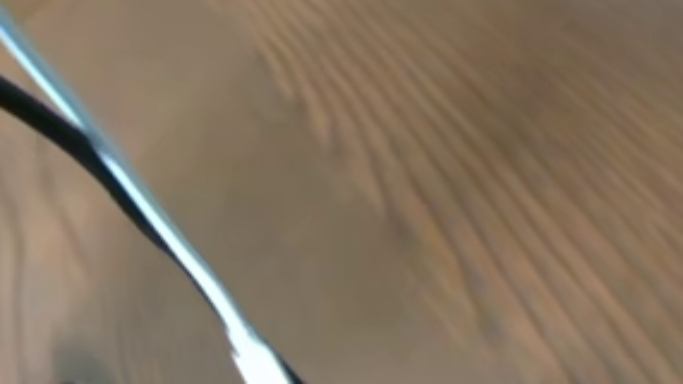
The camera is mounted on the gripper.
Say which is more distant from the camera: the spot at pixel column 621, row 267 or the spot at pixel column 375, row 49.

The spot at pixel column 375, row 49

distance camera the spot at pixel column 585, row 344
Answer in cm.

32.0 centimeters

Work out how far the spot at pixel column 669, row 337 is from the camera's viewpoint. Answer in cm.

30.3 centimeters

Depth of the spot at pixel column 17, row 145 from the viewer, in cm?

71.0 centimeters

distance camera the spot at pixel column 92, row 231
Answer in cm.

57.1 centimeters

the depth at the spot at pixel column 255, row 318, in cm?

43.6 centimeters

What's the distance between the spot at pixel column 375, row 49 and the spot at pixel column 255, row 318, in cm?

18.6 centimeters

